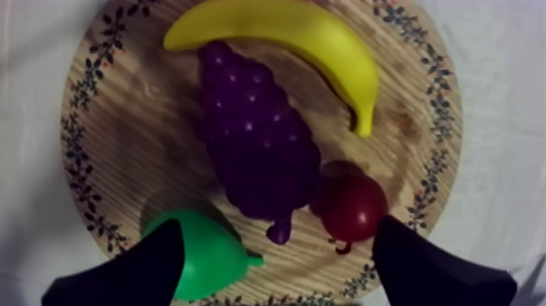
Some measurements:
### Tell me the distance from the viewpoint to the banana located at (301, 37). Reply in plain English.
Looks like 17.9 centimeters.

### How far is the small red fruit located at (351, 203) from the board located at (154, 122)? Reply in plain English.
Somewhere around 15.1 centimeters.

### Using depth, how far is point (156, 68) from the grapes located at (256, 146)? Reply in plain English.
Straight line: 9.7 centimeters.

### Which is the more distant of the grapes located at (256, 146) and the board located at (154, 122)? Reply in plain English.
The board, I'd say.

### How far away from the viewer does the green pear located at (207, 252) sit? Reply in plain English.
Approximately 19.1 centimeters.

### Does the small red fruit located at (351, 203) sit beyond the 16 centimeters mark from the camera?
Yep

